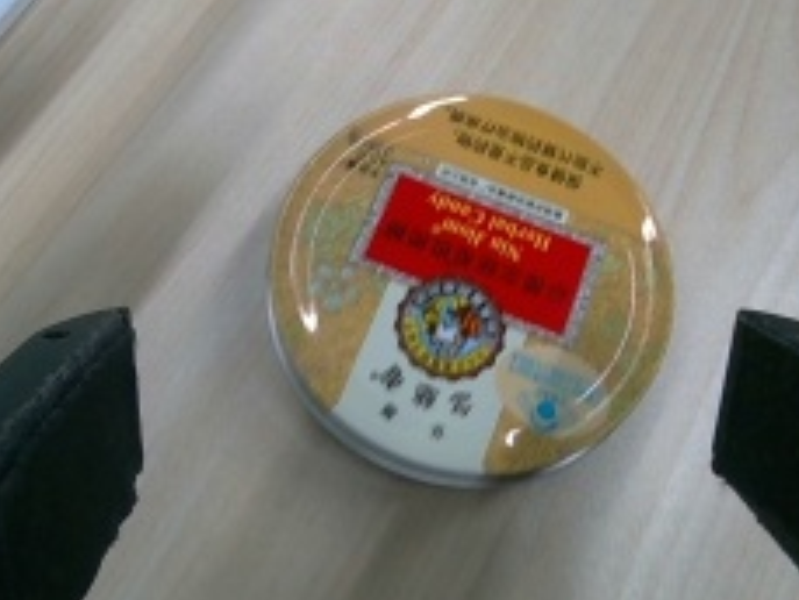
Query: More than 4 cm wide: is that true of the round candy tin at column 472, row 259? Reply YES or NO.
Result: YES
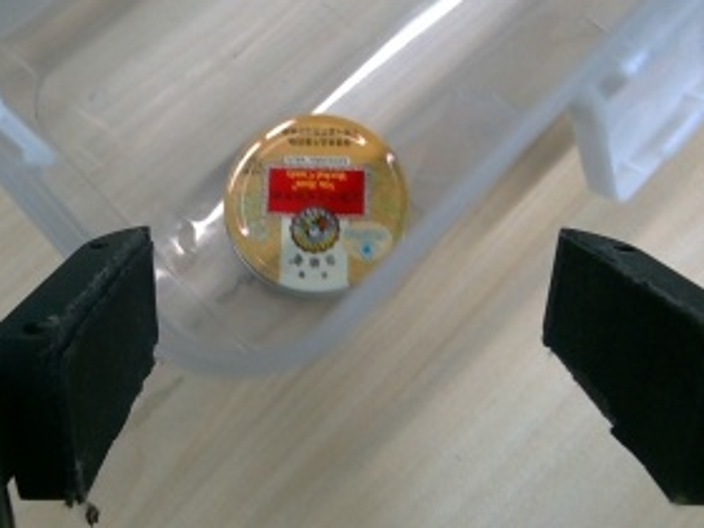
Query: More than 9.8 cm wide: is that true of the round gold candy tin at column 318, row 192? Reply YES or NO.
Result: NO
